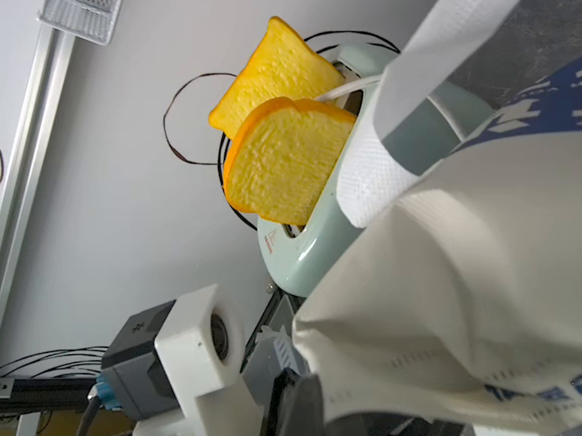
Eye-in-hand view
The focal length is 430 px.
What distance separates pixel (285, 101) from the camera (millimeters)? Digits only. 320
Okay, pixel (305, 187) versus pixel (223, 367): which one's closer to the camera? pixel (223, 367)
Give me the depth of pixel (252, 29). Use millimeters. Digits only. 467
